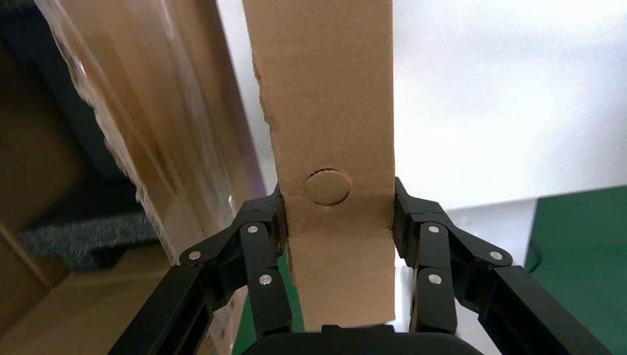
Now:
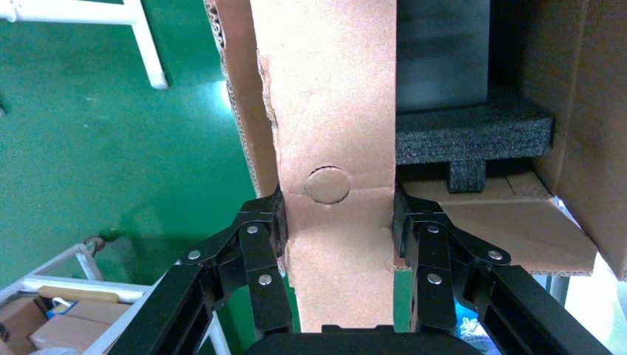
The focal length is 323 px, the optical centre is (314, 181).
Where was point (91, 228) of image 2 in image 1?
out of view
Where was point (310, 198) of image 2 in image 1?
moved
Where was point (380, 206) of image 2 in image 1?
moved
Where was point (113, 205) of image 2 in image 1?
out of view
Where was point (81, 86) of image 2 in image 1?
out of view
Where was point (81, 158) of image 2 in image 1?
out of view
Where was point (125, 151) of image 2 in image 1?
out of view
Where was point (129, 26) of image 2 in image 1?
out of view
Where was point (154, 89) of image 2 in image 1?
out of view
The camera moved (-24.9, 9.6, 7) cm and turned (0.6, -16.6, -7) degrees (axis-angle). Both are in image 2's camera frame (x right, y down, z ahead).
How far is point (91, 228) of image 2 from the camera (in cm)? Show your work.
In image 1: out of view, so can't triangulate
Estimated depth ≈ 172.7 cm
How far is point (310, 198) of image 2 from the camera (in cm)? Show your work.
In image 1: it moved, so can't triangulate
Estimated depth ≈ 15.4 cm
